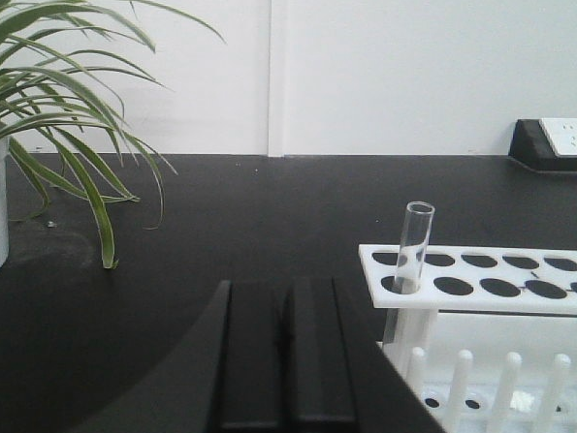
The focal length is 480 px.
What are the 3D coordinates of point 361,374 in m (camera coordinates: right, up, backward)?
(0.012, -0.026, -0.082)

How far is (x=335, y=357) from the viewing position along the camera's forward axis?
86 mm

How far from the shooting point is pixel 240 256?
520 mm

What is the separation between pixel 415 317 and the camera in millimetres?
316

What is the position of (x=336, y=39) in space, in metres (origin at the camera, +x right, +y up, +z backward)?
(0.080, 0.293, -0.783)

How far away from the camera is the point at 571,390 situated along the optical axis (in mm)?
346

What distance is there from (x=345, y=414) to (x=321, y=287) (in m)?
0.038

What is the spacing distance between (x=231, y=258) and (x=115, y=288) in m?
0.120

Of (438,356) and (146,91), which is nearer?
(438,356)

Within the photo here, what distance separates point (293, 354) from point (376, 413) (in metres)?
0.021

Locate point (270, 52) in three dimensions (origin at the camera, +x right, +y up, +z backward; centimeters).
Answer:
(-3.0, 27.1, -78.1)

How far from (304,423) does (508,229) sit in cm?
60.3

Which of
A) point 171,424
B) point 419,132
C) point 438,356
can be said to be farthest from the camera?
point 419,132

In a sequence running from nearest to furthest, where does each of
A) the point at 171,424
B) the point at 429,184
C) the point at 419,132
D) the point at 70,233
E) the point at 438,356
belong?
the point at 171,424 → the point at 438,356 → the point at 70,233 → the point at 429,184 → the point at 419,132

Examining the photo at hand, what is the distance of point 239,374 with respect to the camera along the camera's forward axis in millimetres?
86

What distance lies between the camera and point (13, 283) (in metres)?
0.456

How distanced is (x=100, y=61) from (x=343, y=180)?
17.04 inches

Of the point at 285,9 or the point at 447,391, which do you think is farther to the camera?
the point at 285,9

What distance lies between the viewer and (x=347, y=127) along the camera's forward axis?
0.852 meters

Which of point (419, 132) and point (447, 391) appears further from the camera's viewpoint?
point (419, 132)

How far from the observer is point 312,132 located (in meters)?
0.850

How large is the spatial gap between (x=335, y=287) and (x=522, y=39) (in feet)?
2.829

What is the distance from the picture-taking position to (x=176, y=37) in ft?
2.486
